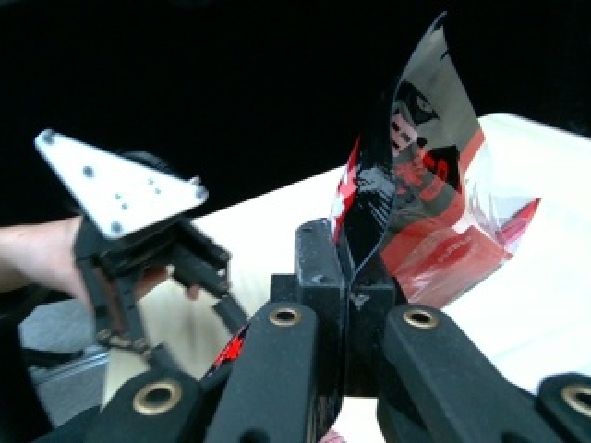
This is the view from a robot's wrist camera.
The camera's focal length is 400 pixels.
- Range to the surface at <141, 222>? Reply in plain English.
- The surface at <141, 222> sits about 23.7 cm away.
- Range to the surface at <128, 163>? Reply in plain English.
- The surface at <128, 163> sits about 24.3 cm away.
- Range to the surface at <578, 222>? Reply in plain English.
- The surface at <578, 222> sits about 38.3 cm away.
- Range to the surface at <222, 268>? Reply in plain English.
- The surface at <222, 268> sits about 29.6 cm away.
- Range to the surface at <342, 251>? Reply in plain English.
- The surface at <342, 251> sits about 9.1 cm away.
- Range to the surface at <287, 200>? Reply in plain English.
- The surface at <287, 200> sits about 54.5 cm away.
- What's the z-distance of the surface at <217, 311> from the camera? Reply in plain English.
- The surface at <217, 311> sits about 28.4 cm away.
